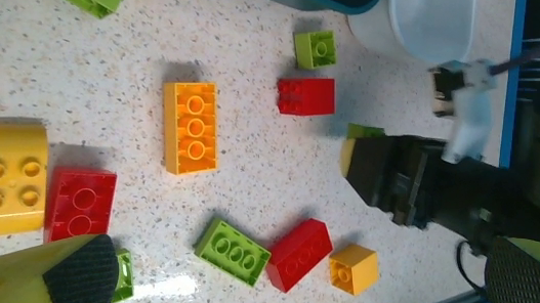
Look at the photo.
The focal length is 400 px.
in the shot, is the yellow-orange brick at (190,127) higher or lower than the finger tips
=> higher
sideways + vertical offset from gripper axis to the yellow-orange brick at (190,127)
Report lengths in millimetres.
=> left: 79; down: 66
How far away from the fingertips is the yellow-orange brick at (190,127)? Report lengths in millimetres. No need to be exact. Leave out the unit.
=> 206
